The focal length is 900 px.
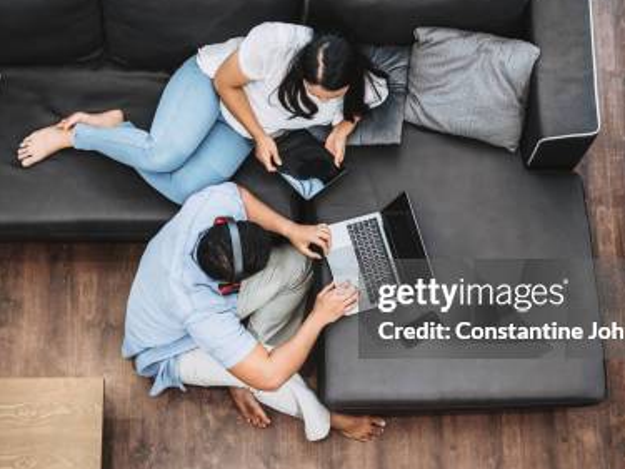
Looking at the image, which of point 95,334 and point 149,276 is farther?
point 95,334

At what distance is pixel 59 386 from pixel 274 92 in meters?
0.97

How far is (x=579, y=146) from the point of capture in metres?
2.54

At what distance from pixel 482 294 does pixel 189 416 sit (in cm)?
98

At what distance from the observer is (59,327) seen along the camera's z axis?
9.37 ft

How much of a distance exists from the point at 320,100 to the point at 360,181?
0.35 m

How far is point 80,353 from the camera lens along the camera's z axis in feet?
9.32

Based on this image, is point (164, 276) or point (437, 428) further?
point (437, 428)

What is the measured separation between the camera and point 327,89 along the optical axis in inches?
88.5

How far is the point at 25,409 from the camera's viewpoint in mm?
2327

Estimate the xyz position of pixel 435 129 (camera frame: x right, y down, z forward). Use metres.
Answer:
(0.36, -0.31, 2.66)

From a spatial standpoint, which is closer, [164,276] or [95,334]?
[164,276]

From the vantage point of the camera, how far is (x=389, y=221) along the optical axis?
2.57 meters

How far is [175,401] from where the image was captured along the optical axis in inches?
111

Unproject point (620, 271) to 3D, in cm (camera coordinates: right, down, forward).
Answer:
(101, 12, 302)

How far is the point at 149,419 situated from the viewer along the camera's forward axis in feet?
9.17

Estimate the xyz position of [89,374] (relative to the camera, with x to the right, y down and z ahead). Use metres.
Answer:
(-0.71, 0.44, 2.82)

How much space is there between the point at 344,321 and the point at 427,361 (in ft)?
0.83

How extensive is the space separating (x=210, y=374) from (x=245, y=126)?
0.74 metres

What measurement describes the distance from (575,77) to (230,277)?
1128 mm

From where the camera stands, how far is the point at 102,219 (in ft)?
8.41
